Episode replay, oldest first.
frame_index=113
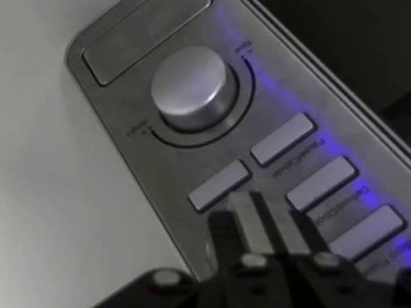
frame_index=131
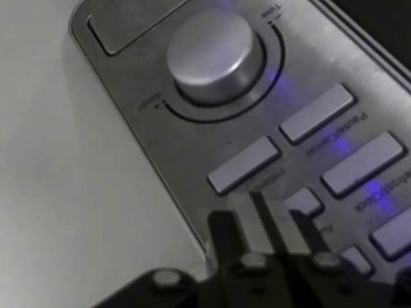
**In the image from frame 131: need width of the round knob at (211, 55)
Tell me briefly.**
About 3.1 cm.

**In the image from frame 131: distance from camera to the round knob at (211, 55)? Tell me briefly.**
20.0 cm or so.

